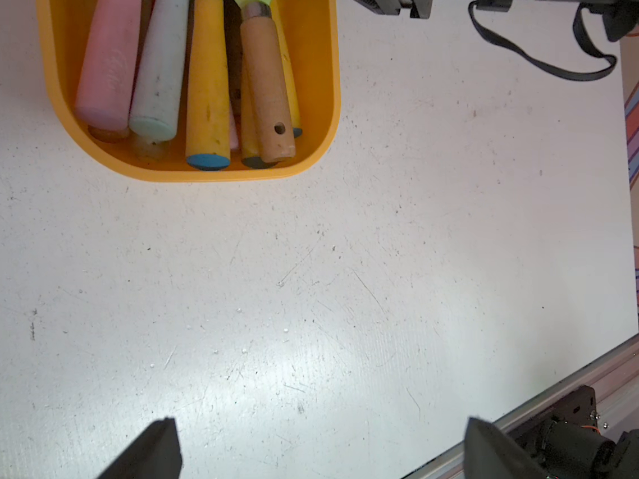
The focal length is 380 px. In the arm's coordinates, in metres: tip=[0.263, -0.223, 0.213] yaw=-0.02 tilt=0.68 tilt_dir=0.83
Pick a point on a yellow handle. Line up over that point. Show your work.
Yellow handle: at (206, 96)
Going straight down, the gripper lands at: (188, 311)
Offset right in the picture ≈ -0.001 m
Offset up in the picture ≈ 0.125 m
Picture right, in the arm's axes = (cos(yaw), sin(yaw)) = (cos(-0.02), sin(-0.02)) = (1.000, -0.020)
Picture up, in the arm's axes = (-sin(yaw), cos(yaw)) = (0.020, 1.000)
Move = offset right × picture right + offset up × picture up = -0.001 × (1.000, -0.020) + 0.125 × (0.020, 1.000) = (0.002, 0.125) m
New position = tip + move = (0.263, -0.223) + (0.002, 0.125) = (0.265, -0.098) m
Length of the move = √(0.002² + 0.125²) = 0.125 m
Lined up already (within 0.02 m)? 0.125 ≥ 0.02, so no
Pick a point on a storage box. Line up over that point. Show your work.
Storage box: at (67, 37)
Going straight down, the gripper lands at: (188, 311)
Offset right in the picture ≈ -0.071 m
Offset up in the picture ≈ 0.152 m
Picture right, in the arm's axes = (cos(yaw), sin(yaw)) = (cos(-0.02), sin(-0.02)) = (1.000, -0.020)
Picture up, in the arm's axes = (-sin(yaw), cos(yaw)) = (0.020, 1.000)
Move = offset right × picture right + offset up × picture up = -0.071 × (1.000, -0.020) + 0.152 × (0.020, 1.000) = (-0.068, 0.153) m
New position = tip + move = (0.263, -0.223) + (-0.068, 0.153) = (0.195, -0.070) m
Length of the move = √((-0.068)² + 0.153²) = 0.167 m
Lined up already (within 0.02 m)? 0.167 ≥ 0.02, so no
